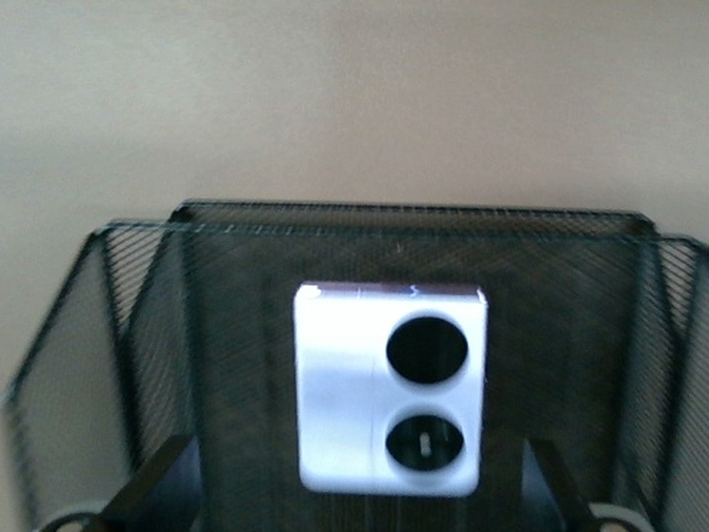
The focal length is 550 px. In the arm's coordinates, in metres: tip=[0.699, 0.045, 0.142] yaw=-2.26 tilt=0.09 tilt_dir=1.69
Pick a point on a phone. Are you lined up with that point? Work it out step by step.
Phone: pixel (388, 391)
Going straight down, the gripper lands at: (382, 378)
Error right in the picture ~ 0.002 m
Error up in the picture ~ -0.006 m
Picture right, in the arm's axes = (cos(yaw), sin(yaw)) = (cos(-2.26), sin(-2.26)) = (-0.636, -0.772)
Picture up, in the arm's axes = (-sin(yaw), cos(yaw)) = (0.772, -0.636)
Move = error right * picture right + error up * picture up = 0.002 * (-0.636, -0.772) + (-0.006) * (0.772, -0.636) = (-0.006, 0.002) m
Goal = tip + move = (0.699, 0.045) + (-0.006, 0.002) = (0.693, 0.047) m
Length of the move = sqrt((-0.006)**2 + 0.002**2) = 0.006 m
Lined up (within 0.02 m)? 0.006 < 0.02, so yes
